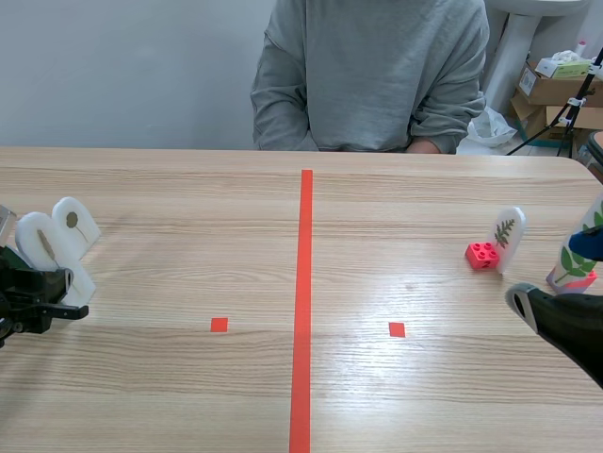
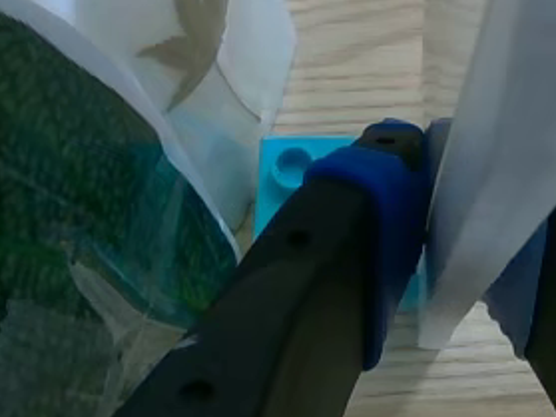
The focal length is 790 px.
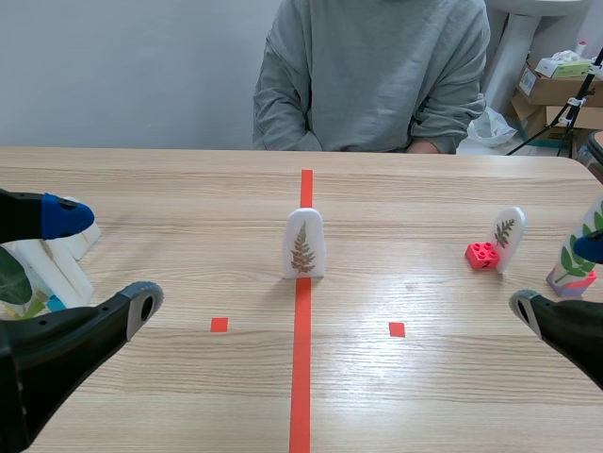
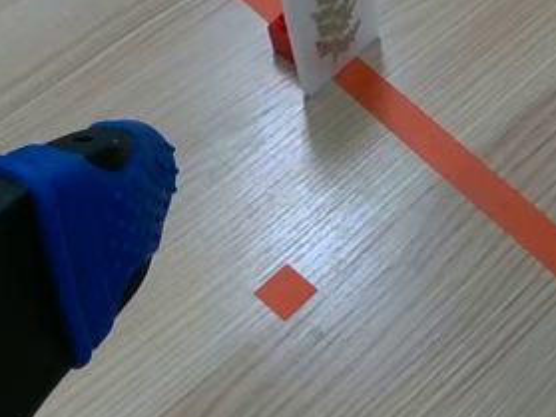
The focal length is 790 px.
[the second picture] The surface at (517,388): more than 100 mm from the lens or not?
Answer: Yes.
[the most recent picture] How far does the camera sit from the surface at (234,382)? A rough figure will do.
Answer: 347 mm, roughly.
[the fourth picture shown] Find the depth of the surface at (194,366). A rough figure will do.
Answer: 353 mm from the camera.
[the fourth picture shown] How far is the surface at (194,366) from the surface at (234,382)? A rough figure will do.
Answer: It's about 19 mm.
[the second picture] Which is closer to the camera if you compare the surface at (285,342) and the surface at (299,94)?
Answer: The surface at (285,342), by the look of it.
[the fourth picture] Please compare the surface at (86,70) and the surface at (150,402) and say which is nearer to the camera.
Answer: The surface at (150,402) is closer to the camera.
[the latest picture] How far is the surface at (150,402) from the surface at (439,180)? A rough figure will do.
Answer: Close to 162 mm.
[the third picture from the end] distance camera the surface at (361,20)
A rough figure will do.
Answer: Roughly 191 mm.
